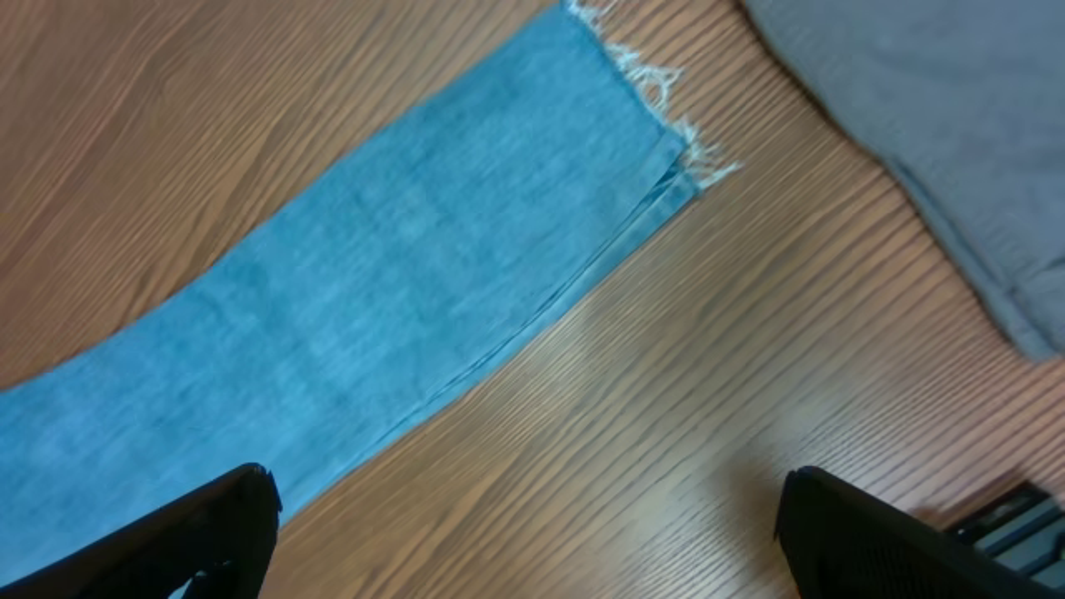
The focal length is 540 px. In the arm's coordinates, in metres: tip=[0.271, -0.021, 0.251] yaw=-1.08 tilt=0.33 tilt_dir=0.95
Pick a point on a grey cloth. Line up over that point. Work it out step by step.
Grey cloth: at (934, 74)
Spot straight below the gripper: (590, 298)
Offset right in the image ≈ 0.182 m
Offset up in the image ≈ 0.128 m
Image right, in the arm's axes = (cos(yaw), sin(yaw)) = (cos(-1.08), sin(-1.08)) = (0.471, -0.882)
Image up, in the arm's axes = (-sin(yaw), cos(yaw)) = (0.882, 0.471)
Move = offset right * image right + offset up * image up = 0.182 * (0.471, -0.882) + 0.128 * (0.882, 0.471) = (0.199, -0.100) m
Target = tip + move = (0.271, -0.021) + (0.199, -0.100) = (0.470, -0.121) m
Distance to move = sqrt(0.199^2 + (-0.100)^2) = 0.223 m
Lined up before the move (within 0.02 m)? 0.223 >= 0.02, so no
